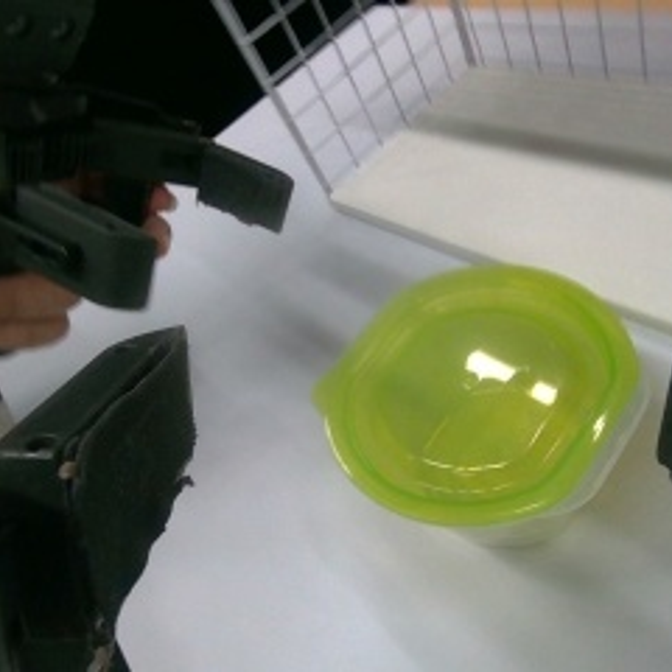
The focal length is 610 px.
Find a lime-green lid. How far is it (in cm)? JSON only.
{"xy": [488, 390], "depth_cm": 21.2}
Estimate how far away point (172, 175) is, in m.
0.246
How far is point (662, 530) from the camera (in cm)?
21.2
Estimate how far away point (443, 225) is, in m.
0.343
